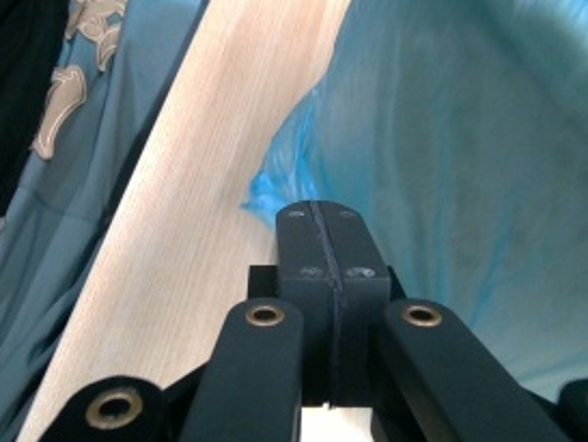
[INFO] the surface at column 3, row 80 depth estimate: 30cm
[INFO] the surface at column 3, row 384 depth estimate: 27cm
[INFO] the surface at column 50, row 348 z distance from camera: 29cm
